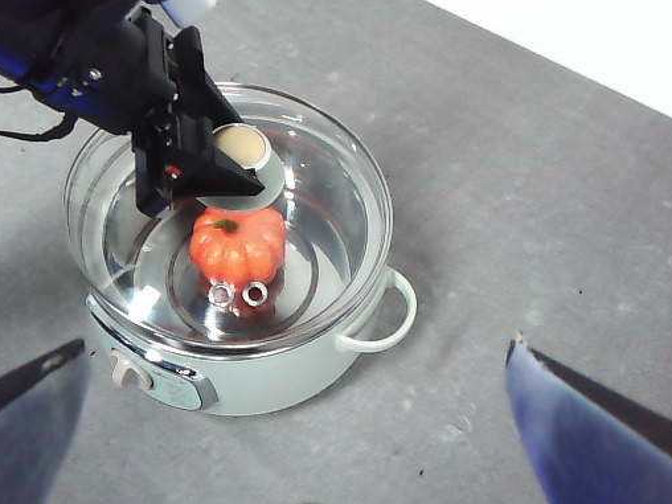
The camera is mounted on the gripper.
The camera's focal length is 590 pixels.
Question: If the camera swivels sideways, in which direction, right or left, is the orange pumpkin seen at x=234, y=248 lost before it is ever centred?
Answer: Right

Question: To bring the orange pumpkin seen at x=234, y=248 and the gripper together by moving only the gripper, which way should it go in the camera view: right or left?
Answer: Left

